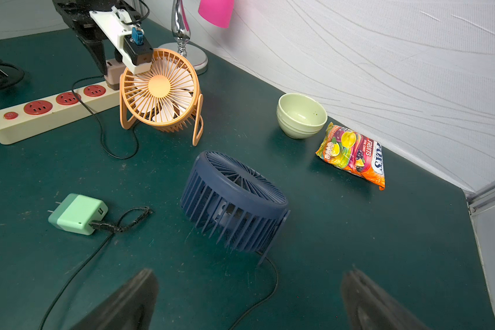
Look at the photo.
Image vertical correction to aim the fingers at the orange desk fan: up
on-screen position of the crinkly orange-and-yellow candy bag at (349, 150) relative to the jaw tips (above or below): above
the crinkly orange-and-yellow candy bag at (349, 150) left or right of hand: right
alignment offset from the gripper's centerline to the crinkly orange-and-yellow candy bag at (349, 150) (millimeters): 221 to the right / 67 down
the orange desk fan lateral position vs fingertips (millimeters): 158 to the left
